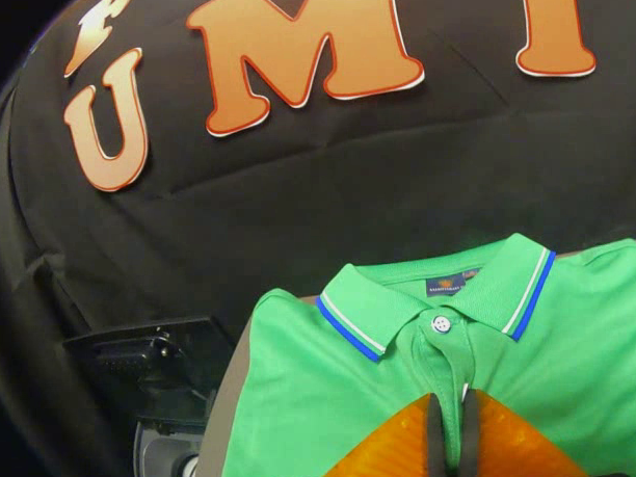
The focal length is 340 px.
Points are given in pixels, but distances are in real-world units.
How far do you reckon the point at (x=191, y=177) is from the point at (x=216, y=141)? about 9.7 cm
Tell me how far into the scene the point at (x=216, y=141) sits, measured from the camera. about 56.4 cm
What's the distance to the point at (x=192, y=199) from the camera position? about 63.4 cm
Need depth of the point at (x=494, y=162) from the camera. about 48.3 cm
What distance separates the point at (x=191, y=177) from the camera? about 61.0 cm
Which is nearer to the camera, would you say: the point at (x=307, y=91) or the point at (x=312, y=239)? the point at (x=307, y=91)
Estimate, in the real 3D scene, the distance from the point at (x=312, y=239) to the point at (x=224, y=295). about 27.9 cm
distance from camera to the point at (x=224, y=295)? about 74.1 cm
